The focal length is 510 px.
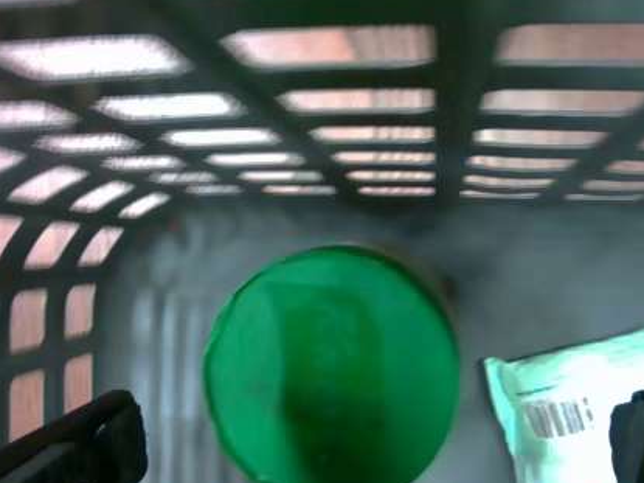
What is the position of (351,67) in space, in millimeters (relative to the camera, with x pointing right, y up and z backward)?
(5, 26, -77)

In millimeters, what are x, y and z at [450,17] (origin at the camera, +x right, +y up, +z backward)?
(16, 27, -59)

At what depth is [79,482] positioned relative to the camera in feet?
0.27

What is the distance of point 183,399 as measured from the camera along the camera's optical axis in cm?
23.0

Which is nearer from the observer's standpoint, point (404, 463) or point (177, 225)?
point (404, 463)

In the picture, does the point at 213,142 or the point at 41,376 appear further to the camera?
the point at 41,376

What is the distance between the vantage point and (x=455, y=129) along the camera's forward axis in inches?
4.06

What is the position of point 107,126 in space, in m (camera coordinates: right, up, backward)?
(-0.046, 0.025, -0.117)

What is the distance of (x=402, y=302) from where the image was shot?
0.12m

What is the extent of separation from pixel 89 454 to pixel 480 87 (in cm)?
8.5

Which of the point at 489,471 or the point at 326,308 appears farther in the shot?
the point at 489,471

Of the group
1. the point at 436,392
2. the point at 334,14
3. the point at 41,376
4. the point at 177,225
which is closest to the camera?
the point at 334,14

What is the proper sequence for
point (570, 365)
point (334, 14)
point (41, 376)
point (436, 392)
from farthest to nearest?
point (41, 376) → point (570, 365) → point (436, 392) → point (334, 14)

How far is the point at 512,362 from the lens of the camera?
0.19 meters

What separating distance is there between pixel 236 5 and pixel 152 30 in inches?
0.58

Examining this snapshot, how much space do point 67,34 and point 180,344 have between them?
0.572 ft

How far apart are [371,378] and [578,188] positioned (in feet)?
0.28

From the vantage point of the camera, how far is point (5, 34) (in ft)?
0.25

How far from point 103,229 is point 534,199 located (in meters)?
0.16

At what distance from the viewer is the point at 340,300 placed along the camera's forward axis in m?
0.12

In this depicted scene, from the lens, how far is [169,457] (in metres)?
0.23

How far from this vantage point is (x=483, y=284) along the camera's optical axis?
196 mm

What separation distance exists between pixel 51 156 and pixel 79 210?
0.144 ft
